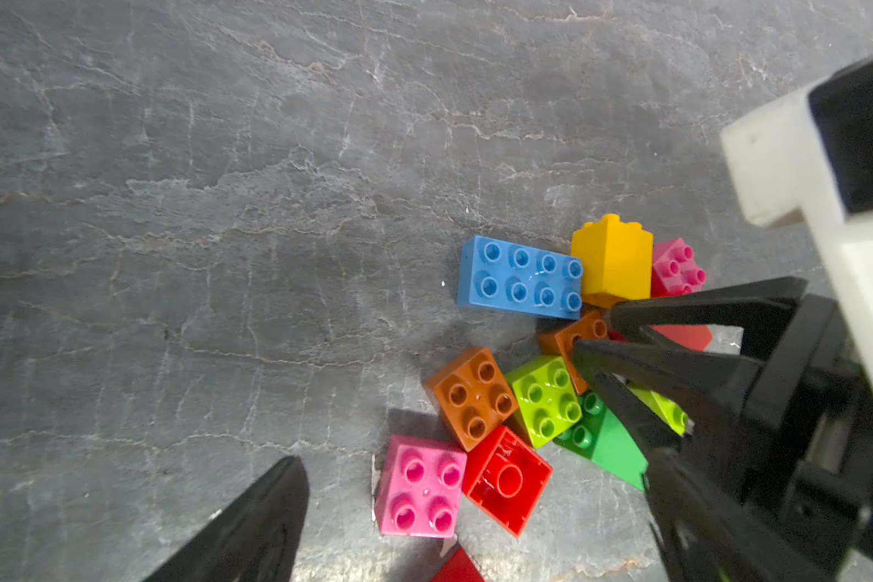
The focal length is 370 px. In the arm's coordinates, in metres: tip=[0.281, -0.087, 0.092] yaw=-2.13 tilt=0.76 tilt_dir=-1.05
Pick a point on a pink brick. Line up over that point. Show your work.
Pink brick: at (418, 496)
Spot straight below the gripper: (397, 415)
Error right in the image: about 0.005 m
Error up in the image: about -0.026 m
Image right, in the arm's axes = (cos(yaw), sin(yaw)) = (cos(-2.13), sin(-2.13)) = (-0.531, -0.848)
Image up, in the arm's axes = (-sin(yaw), cos(yaw)) = (0.848, -0.531)
Move = error right * image right + error up * image up = 0.005 * (-0.531, -0.848) + (-0.026) * (0.848, -0.531) = (-0.025, 0.010) m
Goal = tip + move = (0.281, -0.087) + (-0.025, 0.010) = (0.256, -0.077) m
Distance to move = sqrt((-0.025)^2 + 0.010^2) = 0.027 m
Lined up before the move (within 0.02 m)? 0.027 >= 0.02, so no
